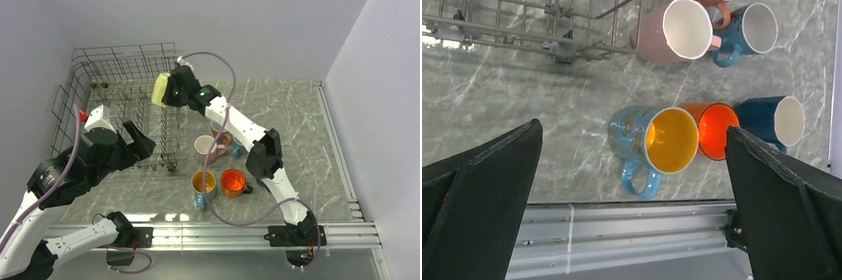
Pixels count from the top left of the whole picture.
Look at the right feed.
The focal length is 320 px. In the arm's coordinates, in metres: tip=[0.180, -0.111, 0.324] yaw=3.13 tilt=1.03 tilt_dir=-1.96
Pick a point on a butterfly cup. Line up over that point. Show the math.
Butterfly cup: pixel (659, 140)
Going straight down, the gripper lands at: (514, 113)
Offset right in the picture ≈ 0.192 m
Offset up in the picture ≈ -0.037 m
Picture right, in the arm's axes = (cos(yaw), sin(yaw)) = (cos(3.13), sin(3.13)) = (-1.000, 0.012)
Picture up, in the arm's axes = (-sin(yaw), cos(yaw)) = (-0.012, -1.000)
Move = offset right * picture right + offset up * picture up = 0.192 * (-1.000, 0.012) + (-0.037) * (-0.012, -1.000) = (-0.192, 0.039) m
Target = tip + move = (0.180, -0.111) + (-0.192, 0.039) = (-0.012, -0.072) m
Distance to move = sqrt((-0.192)^2 + 0.039^2) = 0.196 m
Lined up to begin with (within 0.02 m)? 0.196 >= 0.02, so no
